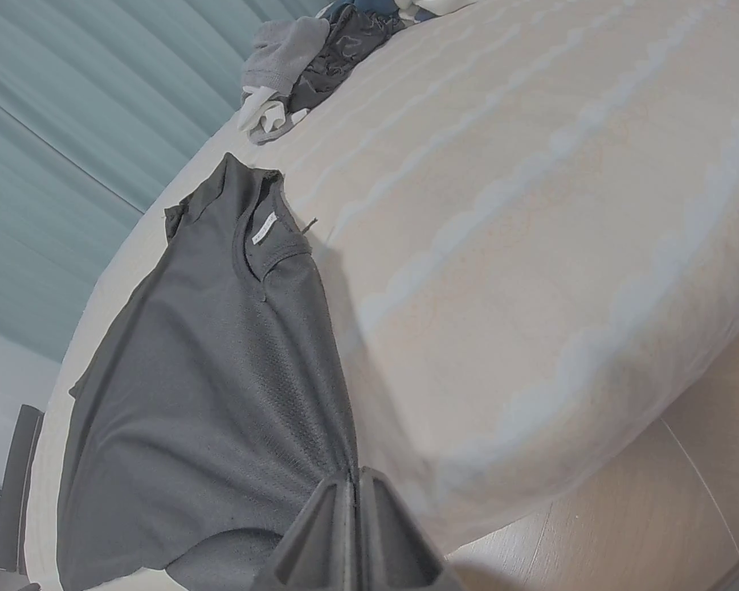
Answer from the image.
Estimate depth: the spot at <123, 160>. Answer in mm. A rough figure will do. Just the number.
1175
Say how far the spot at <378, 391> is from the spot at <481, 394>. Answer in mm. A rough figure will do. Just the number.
41
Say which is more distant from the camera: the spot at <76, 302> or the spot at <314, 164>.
spot at <76, 302>
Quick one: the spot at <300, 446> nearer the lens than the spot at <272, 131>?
Yes
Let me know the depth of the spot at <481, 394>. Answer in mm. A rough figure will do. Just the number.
99
